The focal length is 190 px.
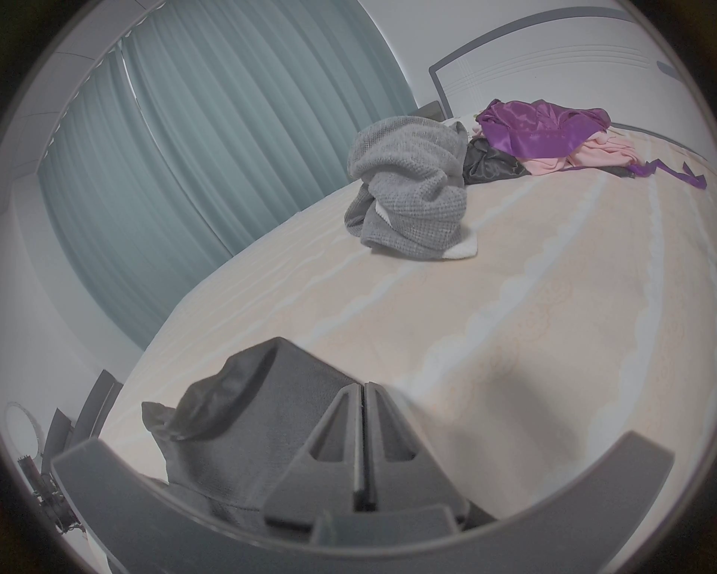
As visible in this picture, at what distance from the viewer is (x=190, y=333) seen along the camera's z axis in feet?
1.024

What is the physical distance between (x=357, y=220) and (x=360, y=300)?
16.7 centimetres

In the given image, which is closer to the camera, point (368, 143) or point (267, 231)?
point (368, 143)

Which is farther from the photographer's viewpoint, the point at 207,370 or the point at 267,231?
the point at 267,231

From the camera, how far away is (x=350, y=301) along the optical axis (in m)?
0.158

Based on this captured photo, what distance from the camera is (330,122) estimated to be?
1.009 meters

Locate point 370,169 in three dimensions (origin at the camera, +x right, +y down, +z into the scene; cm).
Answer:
(1.3, -12.6, 18.7)

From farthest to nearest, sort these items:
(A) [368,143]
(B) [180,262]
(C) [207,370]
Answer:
(B) [180,262]
(A) [368,143]
(C) [207,370]

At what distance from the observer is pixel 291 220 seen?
2.677 feet

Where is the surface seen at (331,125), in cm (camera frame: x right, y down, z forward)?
(-17.4, -104.3, 102.3)

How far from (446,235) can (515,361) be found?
0.298 feet

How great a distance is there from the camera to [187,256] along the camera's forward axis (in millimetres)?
1137

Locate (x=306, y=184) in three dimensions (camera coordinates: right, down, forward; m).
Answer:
(-0.338, -0.676, 1.168)

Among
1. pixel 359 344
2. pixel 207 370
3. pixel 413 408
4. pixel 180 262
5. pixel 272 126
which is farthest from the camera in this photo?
pixel 180 262

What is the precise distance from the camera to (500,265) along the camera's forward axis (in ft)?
0.369

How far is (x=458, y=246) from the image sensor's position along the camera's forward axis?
134 millimetres

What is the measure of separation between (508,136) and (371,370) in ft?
1.104

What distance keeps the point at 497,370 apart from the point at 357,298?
0.110 m

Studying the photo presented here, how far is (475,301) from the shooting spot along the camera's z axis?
0.339ft

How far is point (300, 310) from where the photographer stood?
183 mm

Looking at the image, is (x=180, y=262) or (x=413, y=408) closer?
(x=413, y=408)

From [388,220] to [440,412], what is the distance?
0.142 m

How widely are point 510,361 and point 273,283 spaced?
0.960 feet
